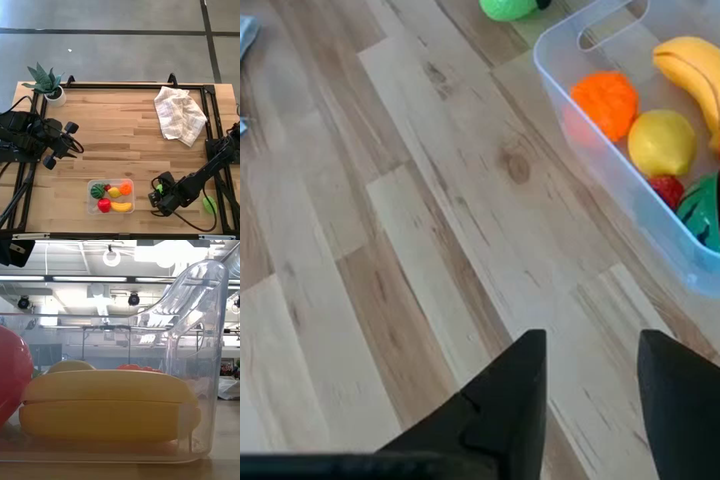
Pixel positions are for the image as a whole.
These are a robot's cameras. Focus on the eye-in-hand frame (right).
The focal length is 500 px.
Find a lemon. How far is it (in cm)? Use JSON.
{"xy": [662, 142], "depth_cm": 31.3}
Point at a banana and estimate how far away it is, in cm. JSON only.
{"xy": [703, 77], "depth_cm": 33.0}
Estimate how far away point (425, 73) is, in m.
0.43
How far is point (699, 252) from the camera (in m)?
0.27
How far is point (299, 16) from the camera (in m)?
0.49
